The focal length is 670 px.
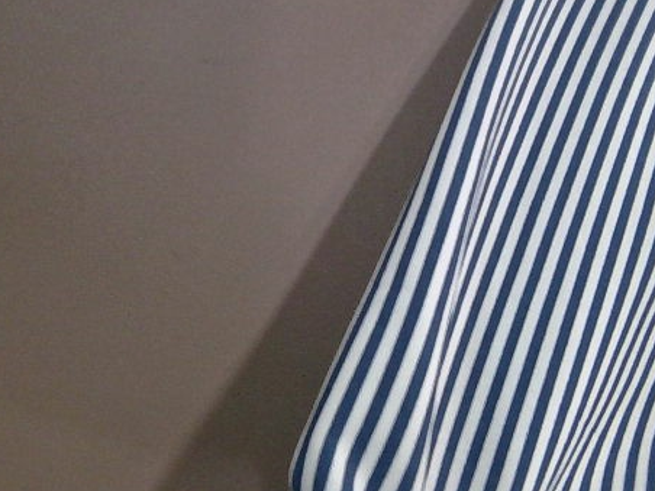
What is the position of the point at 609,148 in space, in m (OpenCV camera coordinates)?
(0.096, -0.033, 0.230)

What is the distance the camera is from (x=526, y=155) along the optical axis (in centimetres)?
22.5

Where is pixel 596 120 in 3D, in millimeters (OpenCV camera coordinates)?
(91, -42, 230)

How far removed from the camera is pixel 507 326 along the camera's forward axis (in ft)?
0.706

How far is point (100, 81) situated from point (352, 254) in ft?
0.337

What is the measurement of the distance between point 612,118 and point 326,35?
10.1 centimetres

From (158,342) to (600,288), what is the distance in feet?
0.478

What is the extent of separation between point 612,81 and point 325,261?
11.7cm

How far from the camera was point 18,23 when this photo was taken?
0.233 m

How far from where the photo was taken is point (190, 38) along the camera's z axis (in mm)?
232

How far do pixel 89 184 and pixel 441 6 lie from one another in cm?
13.3

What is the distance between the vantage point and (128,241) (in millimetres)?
222

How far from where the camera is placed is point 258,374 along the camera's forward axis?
8.48 inches

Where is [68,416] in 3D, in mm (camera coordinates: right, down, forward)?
(-82, 54, 213)

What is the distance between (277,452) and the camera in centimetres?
21.2

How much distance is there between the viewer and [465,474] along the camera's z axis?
20.5cm

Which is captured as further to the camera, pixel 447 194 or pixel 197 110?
pixel 197 110

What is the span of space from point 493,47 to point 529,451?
0.132m

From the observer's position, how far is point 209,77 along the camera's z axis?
0.230 m
